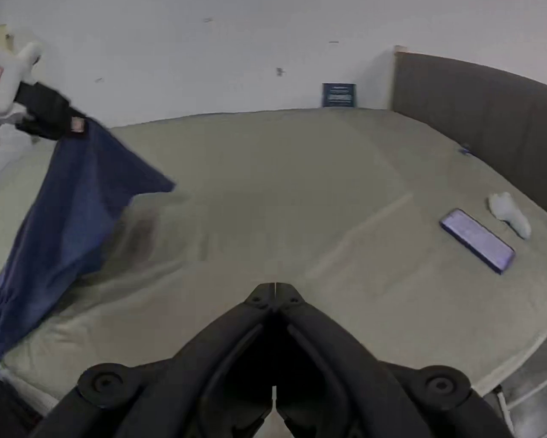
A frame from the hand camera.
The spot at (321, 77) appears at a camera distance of 1.031 m.
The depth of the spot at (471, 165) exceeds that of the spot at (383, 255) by 0.148 m.
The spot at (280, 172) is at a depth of 0.575 m.
